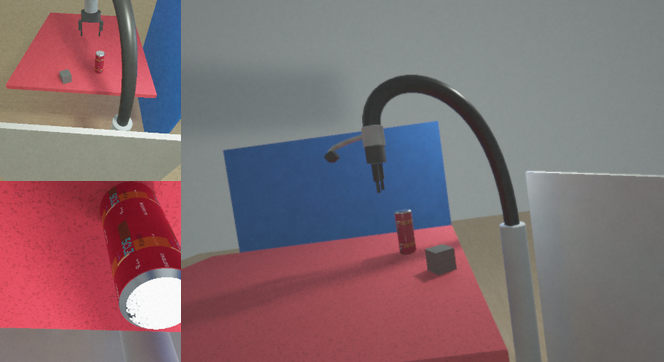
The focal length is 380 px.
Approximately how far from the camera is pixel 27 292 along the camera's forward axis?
1.346 ft

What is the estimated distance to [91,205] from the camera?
1.149 ft

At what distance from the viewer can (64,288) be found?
0.410 metres

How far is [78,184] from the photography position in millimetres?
335

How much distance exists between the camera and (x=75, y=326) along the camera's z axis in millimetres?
448

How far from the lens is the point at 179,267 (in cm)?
23.9

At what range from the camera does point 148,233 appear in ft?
0.872
